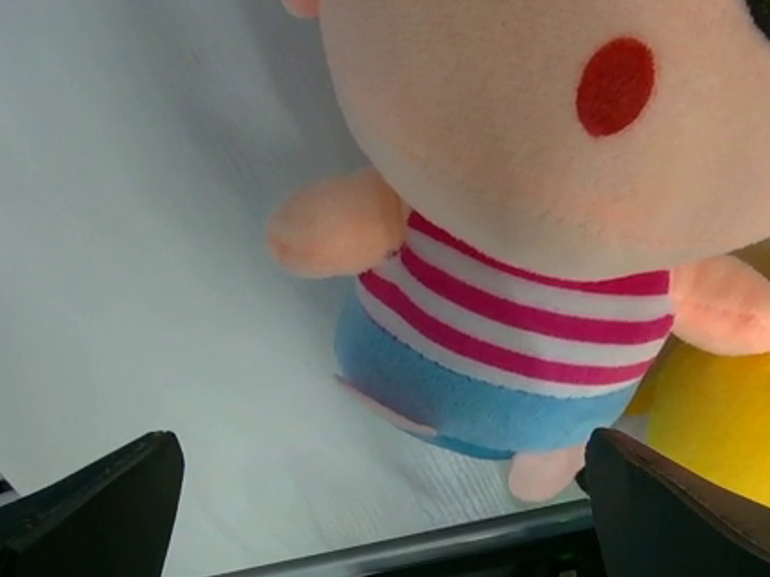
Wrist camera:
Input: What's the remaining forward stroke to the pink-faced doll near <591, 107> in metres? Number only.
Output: 0.020
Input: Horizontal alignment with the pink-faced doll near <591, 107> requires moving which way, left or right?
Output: right
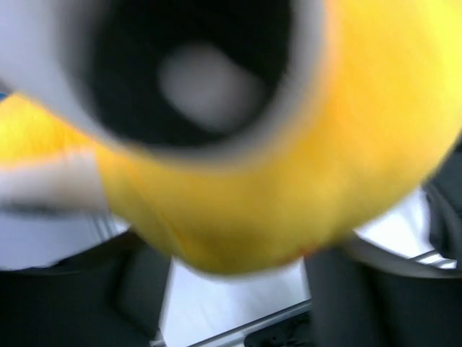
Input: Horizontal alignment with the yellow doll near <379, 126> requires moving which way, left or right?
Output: right
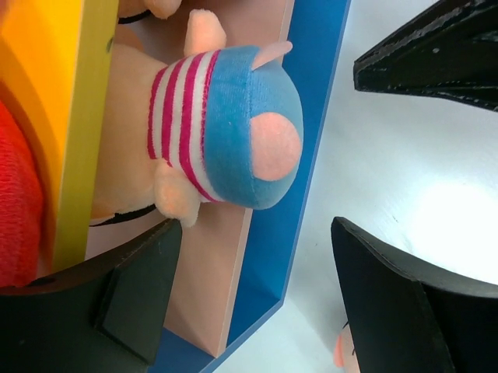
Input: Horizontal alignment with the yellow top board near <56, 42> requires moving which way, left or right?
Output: left
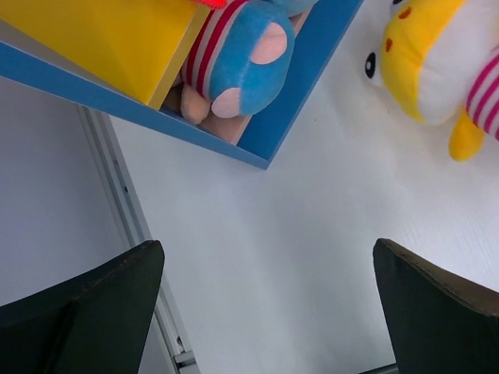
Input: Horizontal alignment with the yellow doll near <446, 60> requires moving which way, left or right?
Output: right
